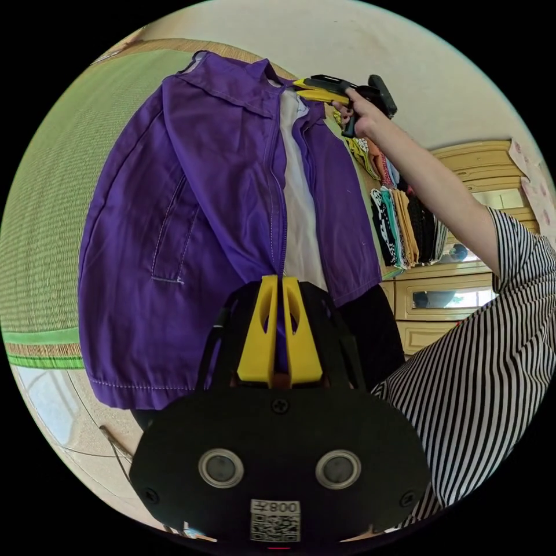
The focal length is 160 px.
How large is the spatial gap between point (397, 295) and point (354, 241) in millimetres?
1265

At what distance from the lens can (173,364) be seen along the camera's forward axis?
126mm

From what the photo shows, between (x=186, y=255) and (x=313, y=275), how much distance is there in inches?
7.69

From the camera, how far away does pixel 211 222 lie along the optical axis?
6.06 inches

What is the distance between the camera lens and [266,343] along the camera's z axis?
75 millimetres

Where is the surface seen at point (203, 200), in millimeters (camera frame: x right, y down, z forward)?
(-82, -88, 149)

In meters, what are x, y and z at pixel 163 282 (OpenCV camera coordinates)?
(-0.112, 0.000, 0.132)

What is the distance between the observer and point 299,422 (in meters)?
0.042

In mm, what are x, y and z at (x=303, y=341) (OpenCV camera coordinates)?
(12, 29, 76)

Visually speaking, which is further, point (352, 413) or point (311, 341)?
point (311, 341)

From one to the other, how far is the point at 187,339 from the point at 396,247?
0.722m

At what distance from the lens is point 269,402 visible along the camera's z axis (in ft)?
0.156

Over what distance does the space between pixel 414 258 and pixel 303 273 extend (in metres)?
0.562

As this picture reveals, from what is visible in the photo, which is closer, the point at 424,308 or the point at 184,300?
the point at 184,300

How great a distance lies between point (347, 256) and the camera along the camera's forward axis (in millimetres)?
348

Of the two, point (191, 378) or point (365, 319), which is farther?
point (365, 319)

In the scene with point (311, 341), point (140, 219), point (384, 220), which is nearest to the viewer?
point (311, 341)

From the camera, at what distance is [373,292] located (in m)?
0.423

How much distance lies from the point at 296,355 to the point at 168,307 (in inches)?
5.10

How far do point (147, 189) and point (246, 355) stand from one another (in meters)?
0.195

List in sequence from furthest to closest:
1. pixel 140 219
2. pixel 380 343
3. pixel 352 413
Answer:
pixel 380 343 → pixel 140 219 → pixel 352 413

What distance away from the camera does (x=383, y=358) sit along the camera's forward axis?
33.6cm

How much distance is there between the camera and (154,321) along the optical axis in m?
0.122
